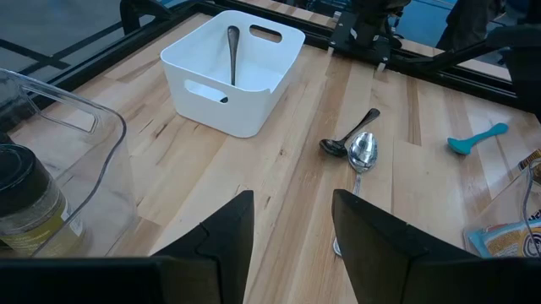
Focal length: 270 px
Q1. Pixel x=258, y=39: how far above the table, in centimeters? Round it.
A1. 5 centimeters

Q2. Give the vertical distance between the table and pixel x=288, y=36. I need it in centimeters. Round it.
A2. 7 centimeters

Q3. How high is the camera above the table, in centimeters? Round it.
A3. 26 centimeters

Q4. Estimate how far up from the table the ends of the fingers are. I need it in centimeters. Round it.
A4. 17 centimeters

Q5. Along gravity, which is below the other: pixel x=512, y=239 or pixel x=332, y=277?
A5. pixel x=332, y=277

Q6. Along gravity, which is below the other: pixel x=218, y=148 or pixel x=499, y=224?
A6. pixel x=218, y=148

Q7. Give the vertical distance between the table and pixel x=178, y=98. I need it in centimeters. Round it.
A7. 3 centimeters

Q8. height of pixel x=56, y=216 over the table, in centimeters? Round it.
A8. 6 centimeters

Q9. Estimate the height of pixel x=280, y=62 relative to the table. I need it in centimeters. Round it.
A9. 3 centimeters

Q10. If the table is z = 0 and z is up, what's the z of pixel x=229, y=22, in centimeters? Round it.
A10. 7 centimeters

